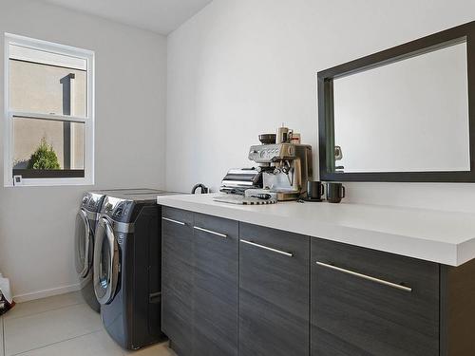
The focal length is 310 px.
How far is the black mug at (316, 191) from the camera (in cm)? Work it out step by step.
Endpoints: (315, 180), (315, 201)
Physical span ≈ 11.3 cm
Apparent span = 201 - 180 = 21 px
Distance from the camera = focal length * physical span / apparent span = 310 * 11.3 / 21 = 166.8 cm
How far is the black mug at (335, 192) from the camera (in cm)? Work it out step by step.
Endpoints: (335, 182), (335, 203)
Physical span ≈ 10.8 cm
Apparent span = 203 - 182 = 21 px
Distance from the camera = focal length * physical span / apparent span = 310 * 10.8 / 21 = 159.4 cm
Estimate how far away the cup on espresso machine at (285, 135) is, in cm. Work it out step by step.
Endpoints: (283, 124), (283, 143)
Physical span ≈ 10.8 cm
Apparent span = 143 - 124 = 19 px
Distance from the camera = focal length * physical span / apparent span = 310 * 10.8 / 19 = 176.2 cm
